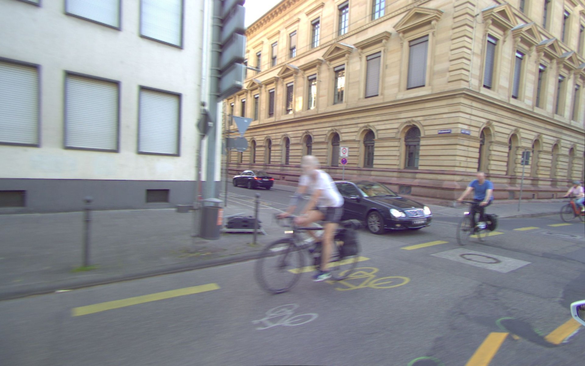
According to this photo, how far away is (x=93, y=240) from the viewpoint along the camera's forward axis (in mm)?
5945

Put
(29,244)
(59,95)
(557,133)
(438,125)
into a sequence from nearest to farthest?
(29,244) → (59,95) → (438,125) → (557,133)

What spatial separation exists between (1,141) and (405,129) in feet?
58.7

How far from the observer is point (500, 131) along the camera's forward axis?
1819 centimetres

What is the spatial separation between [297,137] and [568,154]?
22695mm

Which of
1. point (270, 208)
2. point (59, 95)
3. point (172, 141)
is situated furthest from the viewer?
point (270, 208)

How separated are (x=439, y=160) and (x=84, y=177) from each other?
15735 mm

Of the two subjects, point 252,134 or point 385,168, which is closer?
point 385,168

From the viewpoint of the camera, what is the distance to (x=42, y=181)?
8.00 metres

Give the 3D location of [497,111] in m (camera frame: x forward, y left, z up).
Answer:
(18.24, -12.31, 4.29)

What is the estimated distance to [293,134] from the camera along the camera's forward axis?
2688 centimetres

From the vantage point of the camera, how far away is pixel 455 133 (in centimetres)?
1544

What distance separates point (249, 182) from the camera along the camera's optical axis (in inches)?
911

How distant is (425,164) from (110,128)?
15.1 meters

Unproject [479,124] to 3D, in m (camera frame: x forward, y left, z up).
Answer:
(16.76, -10.31, 3.25)

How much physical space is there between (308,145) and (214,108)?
63.1 ft

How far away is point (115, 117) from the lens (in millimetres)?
8948

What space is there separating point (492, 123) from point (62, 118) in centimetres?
2032

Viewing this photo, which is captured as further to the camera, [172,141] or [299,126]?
[299,126]

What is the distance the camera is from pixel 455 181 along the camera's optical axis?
51.4 feet

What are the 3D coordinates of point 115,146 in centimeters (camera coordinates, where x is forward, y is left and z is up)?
(907, 543, 113)

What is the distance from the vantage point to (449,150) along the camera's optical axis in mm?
15643

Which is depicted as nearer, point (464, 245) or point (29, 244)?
point (29, 244)
